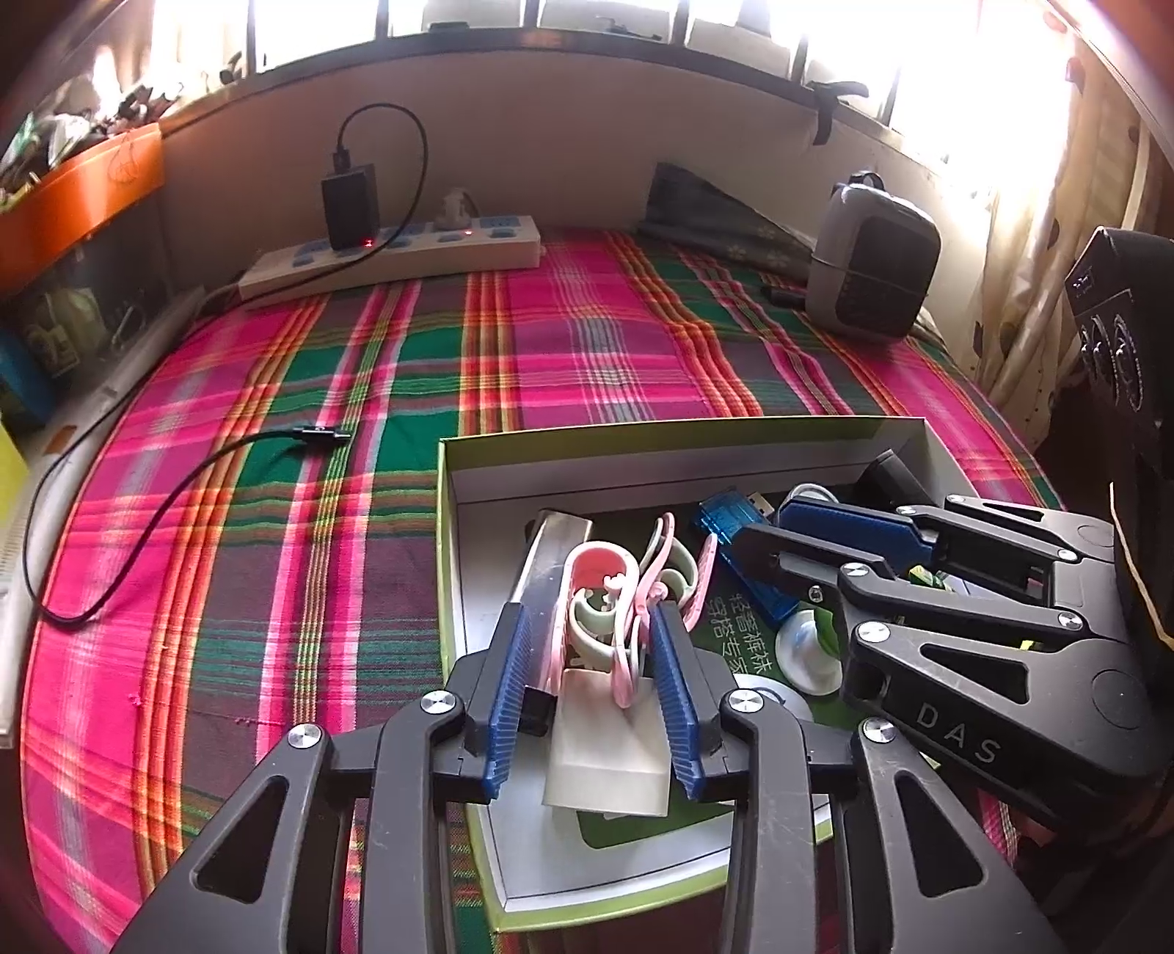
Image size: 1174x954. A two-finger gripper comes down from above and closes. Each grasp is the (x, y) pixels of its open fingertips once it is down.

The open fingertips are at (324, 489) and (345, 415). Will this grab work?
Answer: No

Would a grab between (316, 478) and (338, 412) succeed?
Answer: No

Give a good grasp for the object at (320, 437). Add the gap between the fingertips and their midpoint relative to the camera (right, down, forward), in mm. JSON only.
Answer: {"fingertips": [[256, 480], [282, 416]], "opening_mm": 43, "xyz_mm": [-153, -26, 179]}

